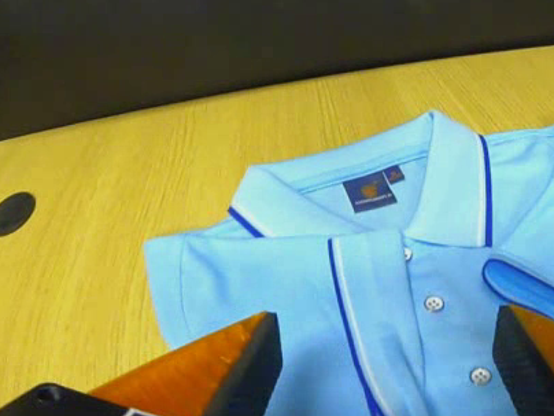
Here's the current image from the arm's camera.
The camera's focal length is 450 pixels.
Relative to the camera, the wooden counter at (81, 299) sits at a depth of 10.0 inches.
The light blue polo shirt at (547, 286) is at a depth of 6.7 inches.
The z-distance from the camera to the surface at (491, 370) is 6.4 inches.
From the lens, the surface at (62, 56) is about 13.8 inches away.
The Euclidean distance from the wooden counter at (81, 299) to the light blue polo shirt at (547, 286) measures 10.3 inches.
